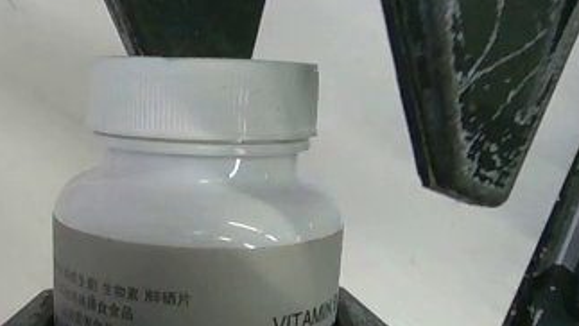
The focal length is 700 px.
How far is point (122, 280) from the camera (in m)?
0.103
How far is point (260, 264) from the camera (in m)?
0.102
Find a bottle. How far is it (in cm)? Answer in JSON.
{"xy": [199, 258], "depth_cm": 10.0}
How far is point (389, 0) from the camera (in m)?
0.079
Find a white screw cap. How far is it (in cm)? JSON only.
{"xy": [144, 97], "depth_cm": 10.4}
